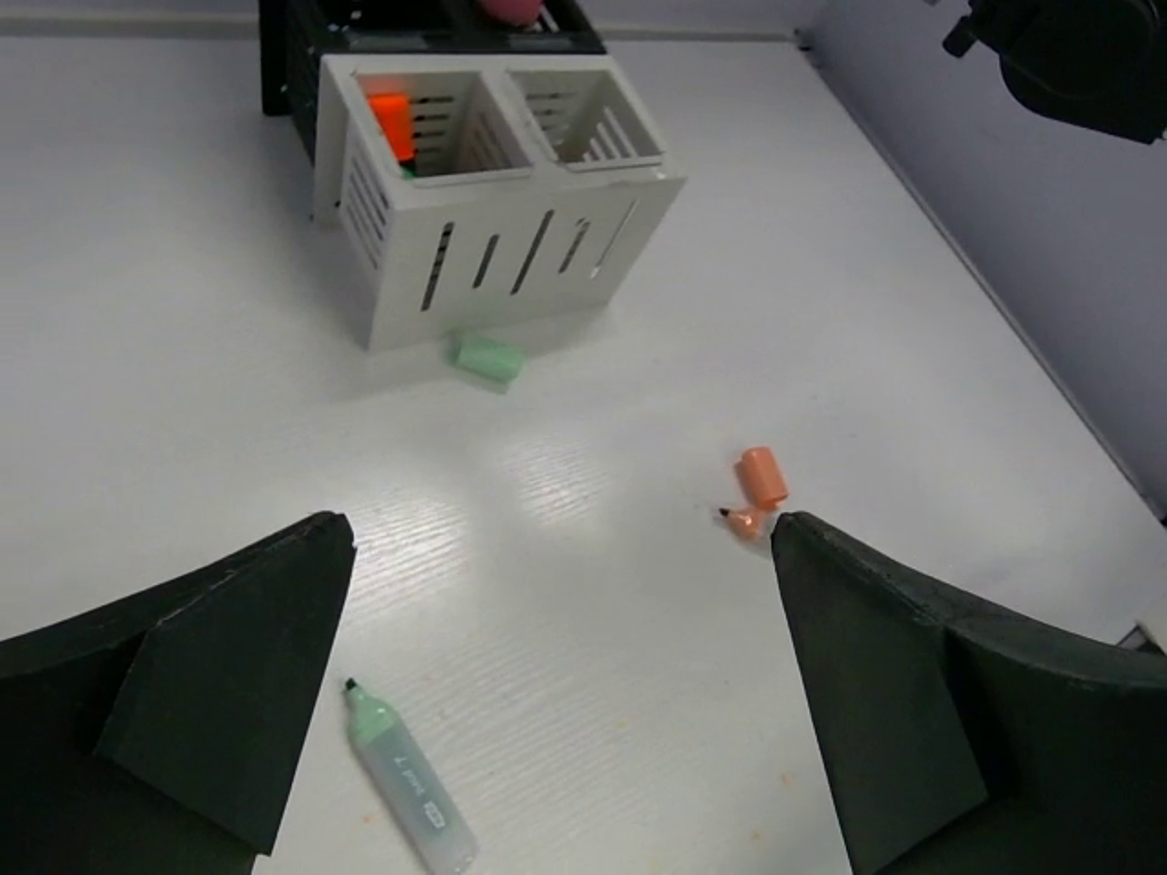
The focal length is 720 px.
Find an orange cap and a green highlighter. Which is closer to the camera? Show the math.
Orange cap: at (759, 473), depth ≈ 49.5 cm
Green highlighter: at (391, 755), depth ≈ 33.9 cm
Comparison: 33.9 < 49.5
Closer: green highlighter
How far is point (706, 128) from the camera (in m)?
0.691
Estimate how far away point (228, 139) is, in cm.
48.2
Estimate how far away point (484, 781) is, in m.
0.359
